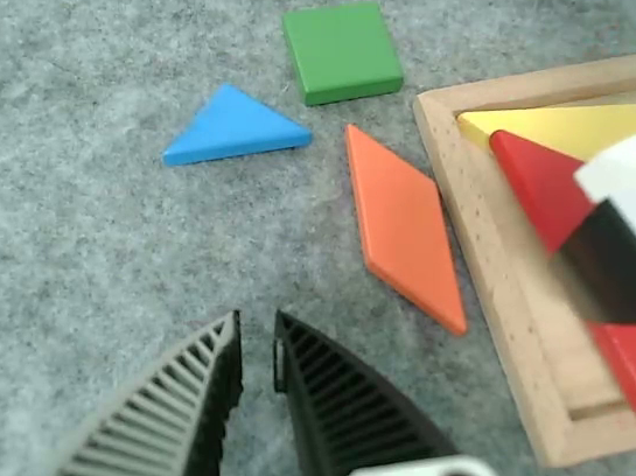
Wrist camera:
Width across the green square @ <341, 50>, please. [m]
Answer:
0.034 m.
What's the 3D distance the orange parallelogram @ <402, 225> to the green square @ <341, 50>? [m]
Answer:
0.064 m.
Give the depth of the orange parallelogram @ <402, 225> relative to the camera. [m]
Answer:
0.154 m.
